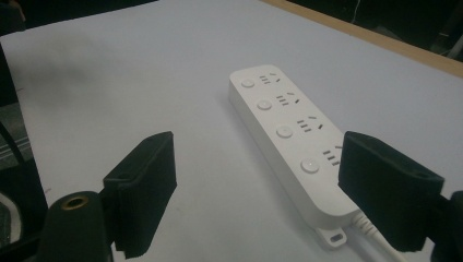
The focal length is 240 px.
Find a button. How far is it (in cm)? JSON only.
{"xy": [309, 165], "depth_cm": 19.5}
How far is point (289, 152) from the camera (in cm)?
20.7
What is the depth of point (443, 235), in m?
0.060
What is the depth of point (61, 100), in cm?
30.3
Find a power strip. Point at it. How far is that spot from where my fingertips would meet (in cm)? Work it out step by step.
Where the fingertips would meet: at (249, 144), depth ~ 11.2 cm
Power strip: at (298, 138), depth ~ 21.8 cm
Forward = object depth - fingertip depth = 21.8 - 11.2 = 10.6 cm
Right of the fingertips ~ 5.3 cm
Down from the fingertips ~ 0.0 cm
Straight-line distance = sqrt(forward**2 + right**2 + down**2) = sqrt(10.6**2 + 5.3**2 + 0.0**2) = 11.9 cm
